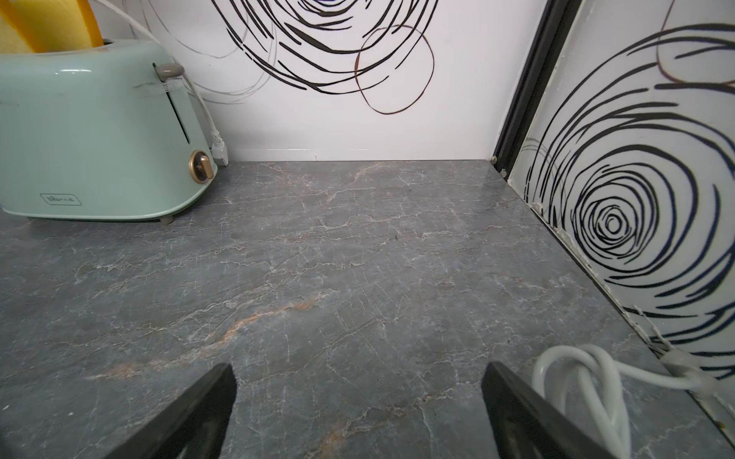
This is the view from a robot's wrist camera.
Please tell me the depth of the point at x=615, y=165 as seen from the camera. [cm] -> 29.4 centimeters
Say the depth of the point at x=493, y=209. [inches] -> 13.6 inches
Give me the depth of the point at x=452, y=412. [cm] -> 17.3 centimeters
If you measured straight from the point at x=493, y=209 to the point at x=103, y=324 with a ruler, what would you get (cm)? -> 42.9 centimeters
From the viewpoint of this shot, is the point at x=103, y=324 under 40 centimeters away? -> Yes
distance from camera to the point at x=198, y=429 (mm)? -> 76 millimeters
